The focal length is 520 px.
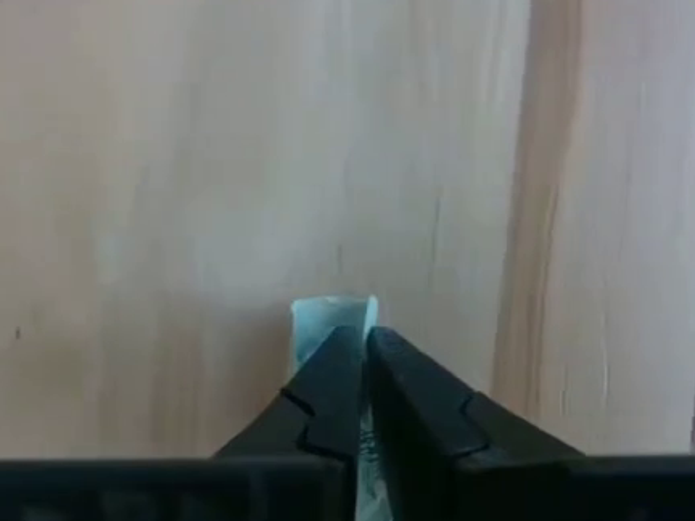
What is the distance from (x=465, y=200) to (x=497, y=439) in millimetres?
62

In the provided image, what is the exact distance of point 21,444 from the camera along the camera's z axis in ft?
0.354

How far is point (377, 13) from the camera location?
0.115 metres

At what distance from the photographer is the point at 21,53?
112 mm

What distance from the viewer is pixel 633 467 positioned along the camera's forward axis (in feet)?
0.120

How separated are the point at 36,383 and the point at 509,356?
0.332 feet

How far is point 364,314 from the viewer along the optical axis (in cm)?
11.1

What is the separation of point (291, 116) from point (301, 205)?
1.9 centimetres

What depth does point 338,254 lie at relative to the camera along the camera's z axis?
0.368 ft

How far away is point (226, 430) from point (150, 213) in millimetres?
49

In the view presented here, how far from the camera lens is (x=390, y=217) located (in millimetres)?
113

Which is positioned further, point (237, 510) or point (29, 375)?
point (29, 375)

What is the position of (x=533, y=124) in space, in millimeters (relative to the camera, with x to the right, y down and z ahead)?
(40, -29, 115)

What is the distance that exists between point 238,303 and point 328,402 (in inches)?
1.80

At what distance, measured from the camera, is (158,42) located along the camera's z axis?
11.4 cm

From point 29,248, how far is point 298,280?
5.9cm

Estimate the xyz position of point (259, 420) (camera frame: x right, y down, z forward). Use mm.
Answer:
(-11, 20, 66)

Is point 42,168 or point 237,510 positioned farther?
point 42,168

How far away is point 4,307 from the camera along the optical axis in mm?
109

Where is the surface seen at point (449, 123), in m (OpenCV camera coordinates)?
(0.022, -0.030, 0.115)
